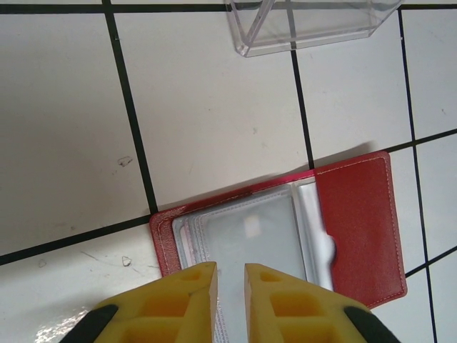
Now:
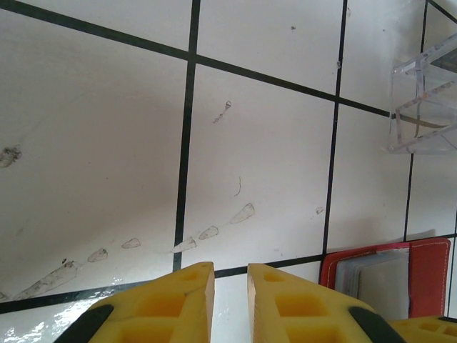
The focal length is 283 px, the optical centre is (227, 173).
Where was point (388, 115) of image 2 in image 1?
[225, 8]
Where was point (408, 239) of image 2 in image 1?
[317, 164]
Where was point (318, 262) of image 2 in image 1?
[146, 225]
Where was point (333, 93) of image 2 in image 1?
[98, 3]
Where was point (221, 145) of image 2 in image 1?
out of view
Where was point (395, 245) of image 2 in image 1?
[289, 178]
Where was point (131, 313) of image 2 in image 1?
on the gripper
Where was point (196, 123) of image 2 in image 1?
out of view
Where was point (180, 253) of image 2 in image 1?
out of view
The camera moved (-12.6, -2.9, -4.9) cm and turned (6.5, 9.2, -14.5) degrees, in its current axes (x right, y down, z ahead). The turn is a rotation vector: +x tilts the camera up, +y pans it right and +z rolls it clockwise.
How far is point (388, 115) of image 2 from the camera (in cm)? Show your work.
Same point in image 1: (225, 8)
Lens distortion: small
With the camera's turn undone = (225, 8) rotated by (-6.5, -9.2, 14.5) degrees = (217, 47)
Parallax in x = 217 - 388 = -171 px
Pixels from centre = 217 - 227 = -10 px
Depth = (focal length * move right - pixels from centre * move ahead) / parallax = (283 * (-12.6) - (-10) * (-4.9)) / (-171) = (-3565.8 - 49) / (-171) = -3614.8 / (-171) = 21.1 cm
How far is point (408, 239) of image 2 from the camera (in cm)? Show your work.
Same point in image 1: (317, 164)
Lens distortion: small
With the camera's turn undone = (317, 164) rotated by (-6.5, -9.2, 14.5) degrees = (265, 212)
Parallax in x = 265 - 408 = -143 px
Pixels from centre = 265 - 227 = 38 px
Depth = (focal length * move right - pixels from centre * move ahead) / parallax = (283 * (-12.6) - 38 * (-4.9)) / (-143) = (-3565.8 - (-186.2)) / (-143) = -3379.6 / (-143) = 23.6 cm
